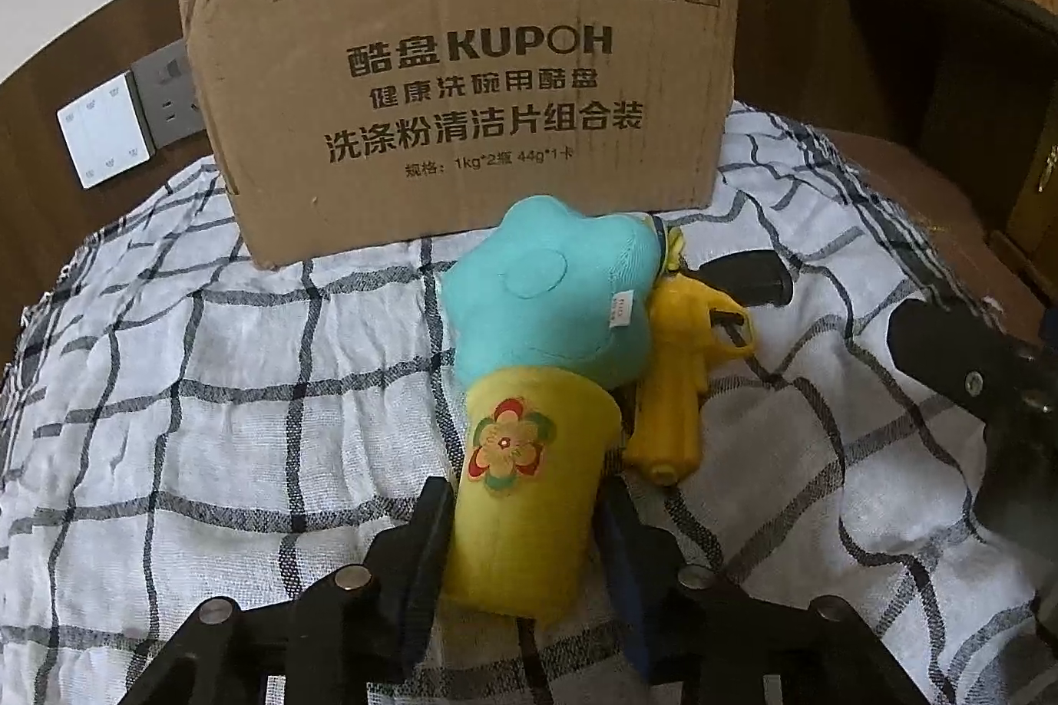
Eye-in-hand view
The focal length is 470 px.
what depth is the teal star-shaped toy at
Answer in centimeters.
13.6 cm
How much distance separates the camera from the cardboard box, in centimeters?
15.0 cm
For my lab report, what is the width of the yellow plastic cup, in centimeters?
3.1 cm
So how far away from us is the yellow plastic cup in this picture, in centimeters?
10.5 cm
